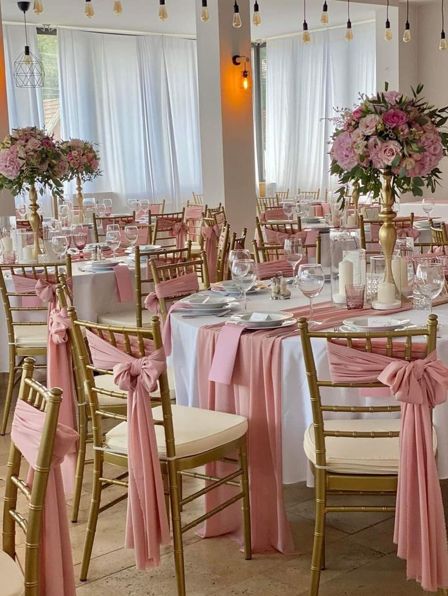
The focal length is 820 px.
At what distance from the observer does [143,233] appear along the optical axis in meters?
8.29

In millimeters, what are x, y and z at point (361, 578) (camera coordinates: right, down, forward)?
(498, 1014, 2961)

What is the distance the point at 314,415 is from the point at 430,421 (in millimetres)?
357

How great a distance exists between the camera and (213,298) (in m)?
3.77

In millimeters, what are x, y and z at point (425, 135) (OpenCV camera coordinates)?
(825, -667, 3370)

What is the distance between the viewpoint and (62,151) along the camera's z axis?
5667 millimetres

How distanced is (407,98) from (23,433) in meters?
2.22

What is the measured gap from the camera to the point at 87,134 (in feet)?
44.3

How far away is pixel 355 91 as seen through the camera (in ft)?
45.7

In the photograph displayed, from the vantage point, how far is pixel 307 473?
3.01 meters

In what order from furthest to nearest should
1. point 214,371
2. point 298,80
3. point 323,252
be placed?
point 298,80, point 323,252, point 214,371

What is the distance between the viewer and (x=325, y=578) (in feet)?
9.77

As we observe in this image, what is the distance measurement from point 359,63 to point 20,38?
18.1 ft

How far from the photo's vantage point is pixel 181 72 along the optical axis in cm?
1463

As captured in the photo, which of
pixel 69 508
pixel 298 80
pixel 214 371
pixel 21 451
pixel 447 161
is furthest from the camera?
pixel 298 80

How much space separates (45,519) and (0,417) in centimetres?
328

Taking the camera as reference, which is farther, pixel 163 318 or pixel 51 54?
pixel 51 54

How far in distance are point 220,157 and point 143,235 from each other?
2.75 m

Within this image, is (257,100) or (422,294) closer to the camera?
(422,294)

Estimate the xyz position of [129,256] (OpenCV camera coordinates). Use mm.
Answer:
(-667, -292, 5816)

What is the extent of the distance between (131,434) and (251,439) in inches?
21.5

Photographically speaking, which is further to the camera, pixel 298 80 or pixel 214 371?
pixel 298 80

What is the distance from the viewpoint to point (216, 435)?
291cm
